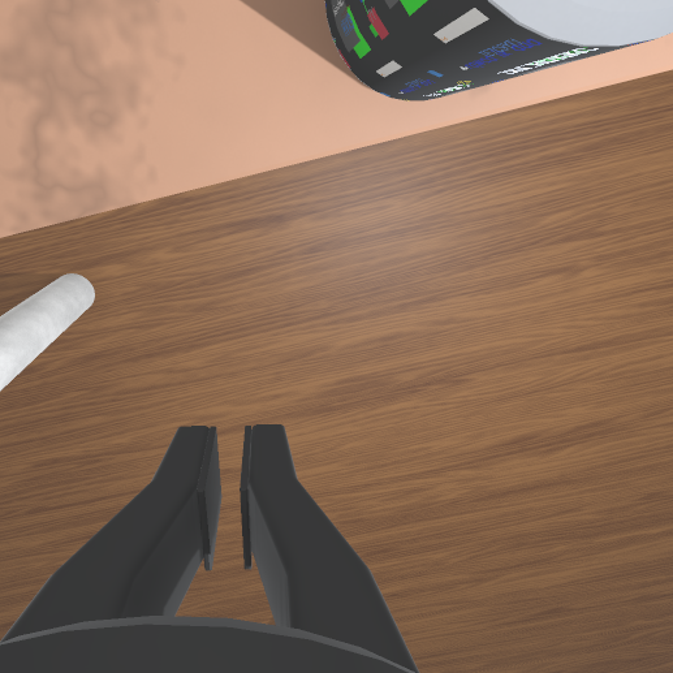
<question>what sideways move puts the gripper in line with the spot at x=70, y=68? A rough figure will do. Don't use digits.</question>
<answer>left sixty-seven millimetres</answer>
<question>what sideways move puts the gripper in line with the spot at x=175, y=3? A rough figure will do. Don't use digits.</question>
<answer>left twenty-five millimetres</answer>
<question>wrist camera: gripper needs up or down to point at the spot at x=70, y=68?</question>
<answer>up</answer>
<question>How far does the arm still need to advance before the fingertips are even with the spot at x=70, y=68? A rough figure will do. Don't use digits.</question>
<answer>one hundred five millimetres</answer>
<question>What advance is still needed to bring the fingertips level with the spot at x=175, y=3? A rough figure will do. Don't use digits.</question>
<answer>one hundred six millimetres</answer>
